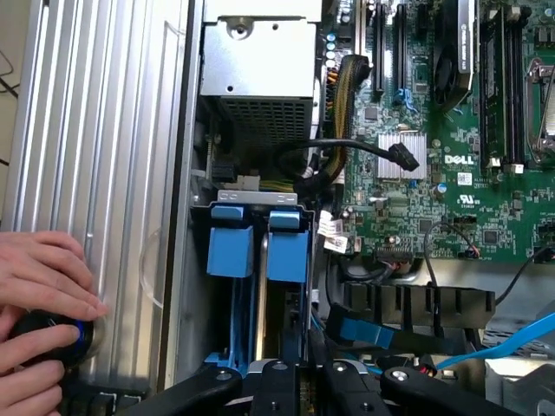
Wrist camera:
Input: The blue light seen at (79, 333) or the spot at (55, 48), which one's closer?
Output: The blue light seen at (79, 333).
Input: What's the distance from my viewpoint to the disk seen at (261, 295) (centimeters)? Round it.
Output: ~19 cm.
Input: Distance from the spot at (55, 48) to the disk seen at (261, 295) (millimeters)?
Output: ~391 mm.
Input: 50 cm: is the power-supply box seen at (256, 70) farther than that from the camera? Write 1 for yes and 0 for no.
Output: 0
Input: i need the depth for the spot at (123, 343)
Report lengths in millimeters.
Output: ~344 mm.
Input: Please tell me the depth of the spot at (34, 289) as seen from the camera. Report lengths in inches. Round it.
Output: ~11 in.
